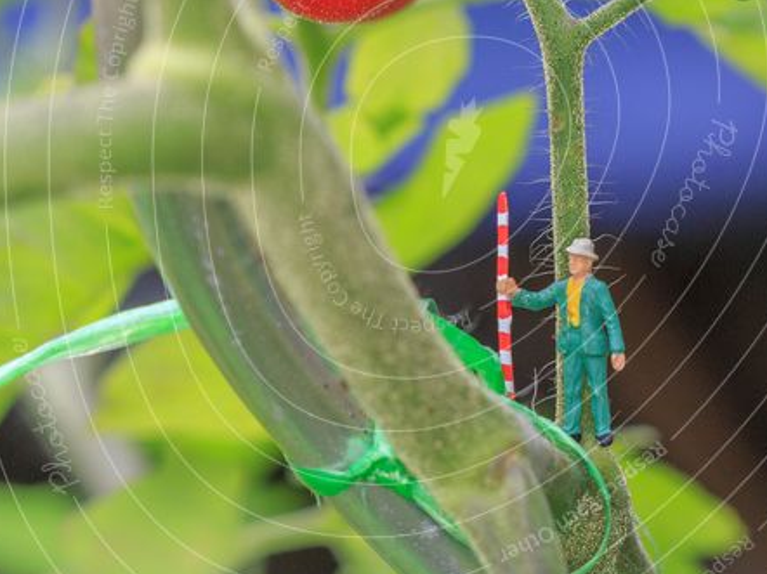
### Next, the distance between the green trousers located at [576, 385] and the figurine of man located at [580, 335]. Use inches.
I'd say 0.2 inches.

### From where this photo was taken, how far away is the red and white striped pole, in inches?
Close to 8.5 inches.

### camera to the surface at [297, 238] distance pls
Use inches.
Roughly 7.6 inches from the viewpoint.

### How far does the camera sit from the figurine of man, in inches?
Looks like 8.5 inches.

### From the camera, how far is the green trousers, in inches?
Its depth is about 8.5 inches.

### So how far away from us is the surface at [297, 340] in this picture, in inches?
It's roughly 7.8 inches from the lens.

